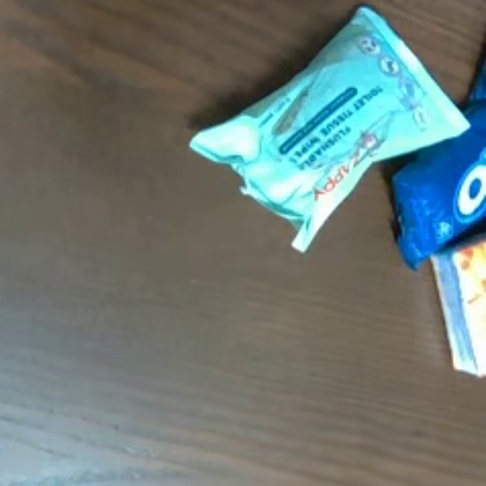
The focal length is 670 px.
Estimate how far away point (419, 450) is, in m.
0.387
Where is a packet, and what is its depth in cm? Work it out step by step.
Pixel: (364, 107)
Opposite edges: (250, 195), (419, 63)
Size in pixels = sqrt((419 - 250)**2 + (195 - 63)**2) = 214 px
Physical size ~ 11.2 cm
Distance from the camera = focal length * physical size / size in pixels = 670 * 11.2 / 214 = 35.1 cm
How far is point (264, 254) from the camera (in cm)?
35.4
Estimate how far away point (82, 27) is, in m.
0.321
